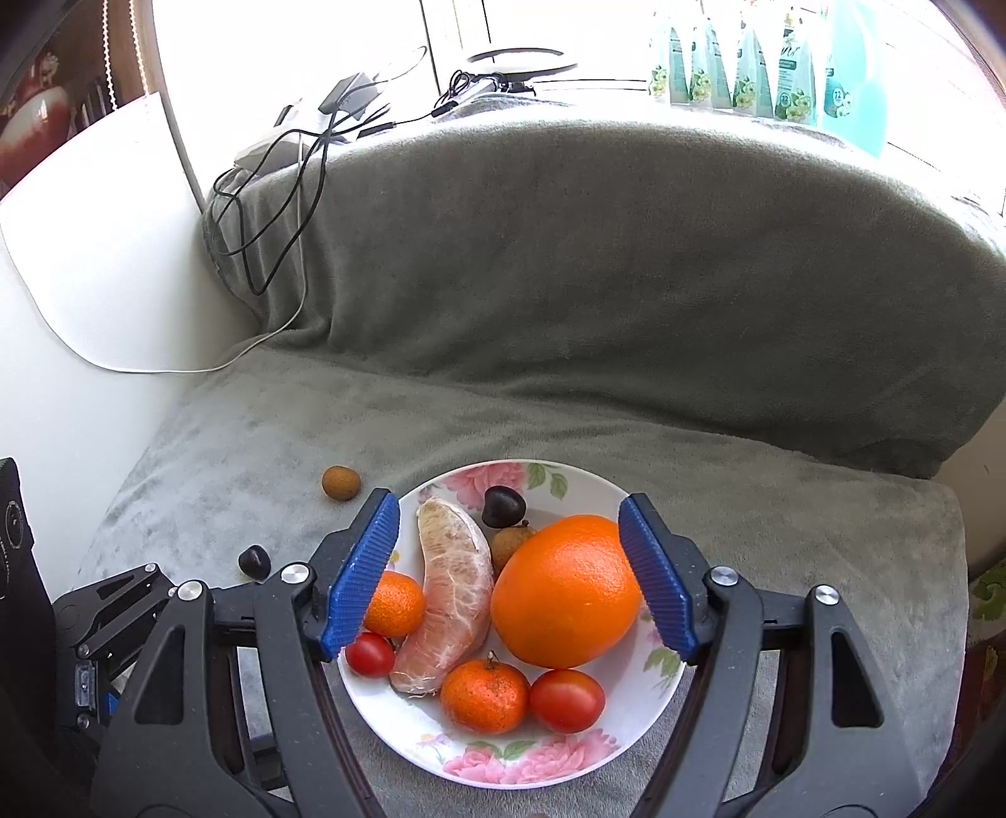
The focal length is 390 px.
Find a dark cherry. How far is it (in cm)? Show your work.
Position in the image: (504, 509)
Endpoints: (501, 529), (507, 486)
Size in the image = √((507 − 501)² + (529 − 486)²) = 43 px
Physical size ≈ 2.4 cm
Distance from the camera = focal length × physical size / size in the image = 390 × 2.4 / 43 = 21.8 cm
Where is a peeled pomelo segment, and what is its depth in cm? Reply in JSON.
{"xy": [456, 549], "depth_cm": 19.0}
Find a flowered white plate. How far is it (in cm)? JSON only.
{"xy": [637, 674], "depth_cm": 13.8}
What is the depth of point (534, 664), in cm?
13.9
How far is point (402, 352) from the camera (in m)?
0.360
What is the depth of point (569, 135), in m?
0.172
